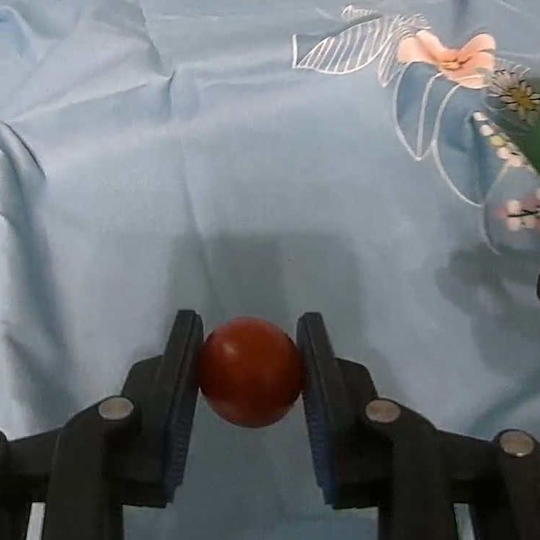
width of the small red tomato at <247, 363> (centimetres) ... 2.6
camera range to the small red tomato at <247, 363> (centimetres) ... 9.8
